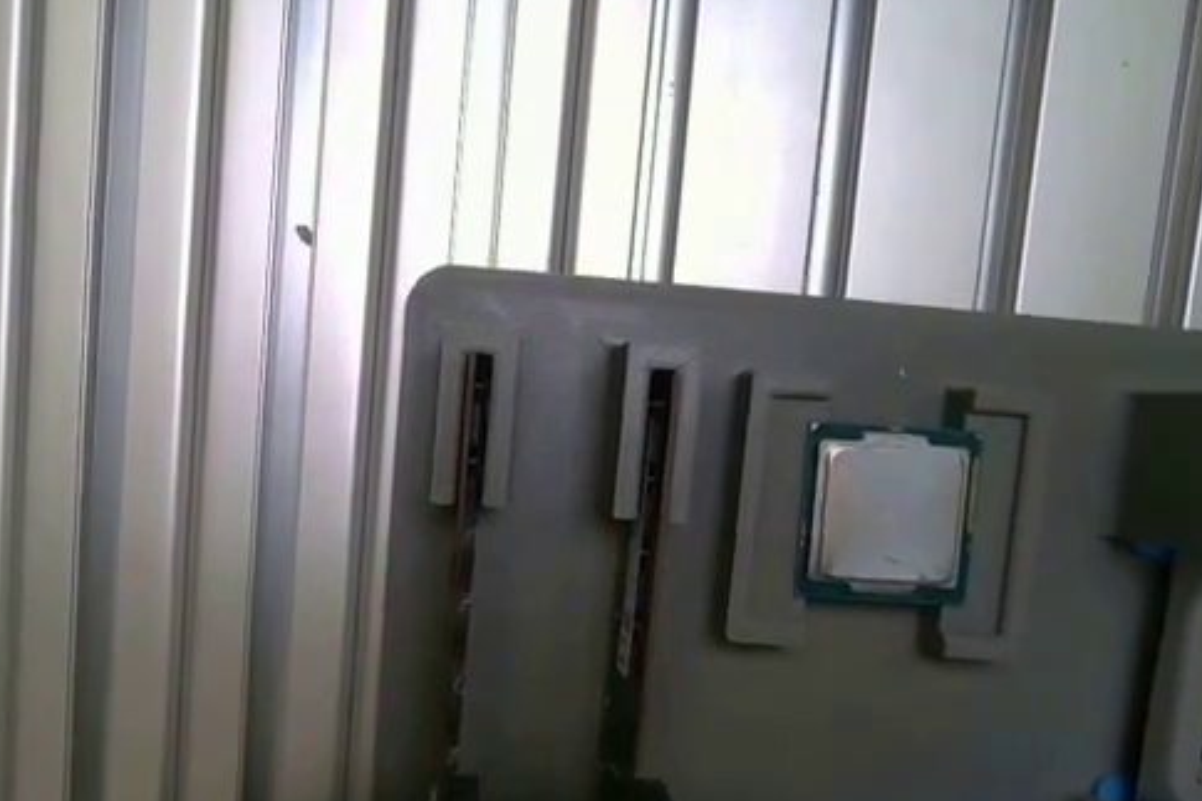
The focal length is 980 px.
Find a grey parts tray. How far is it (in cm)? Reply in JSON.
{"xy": [848, 747], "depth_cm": 22.0}
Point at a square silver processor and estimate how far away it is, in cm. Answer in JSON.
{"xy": [890, 487], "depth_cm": 20.3}
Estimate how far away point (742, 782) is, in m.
0.221
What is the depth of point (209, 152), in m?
0.213
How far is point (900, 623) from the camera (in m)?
0.218
